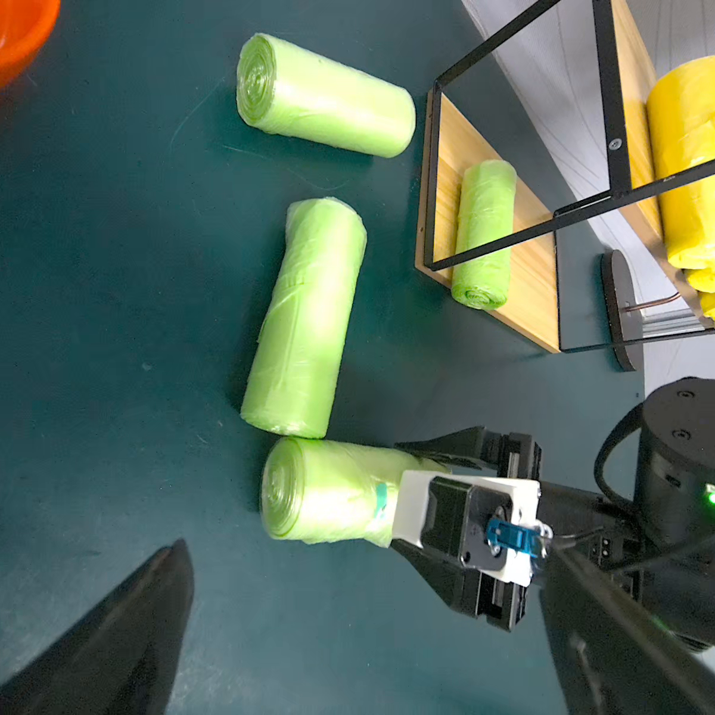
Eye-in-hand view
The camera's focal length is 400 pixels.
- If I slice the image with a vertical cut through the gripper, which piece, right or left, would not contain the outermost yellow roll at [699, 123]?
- left
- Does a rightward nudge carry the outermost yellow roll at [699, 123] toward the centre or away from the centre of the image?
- away from the centre
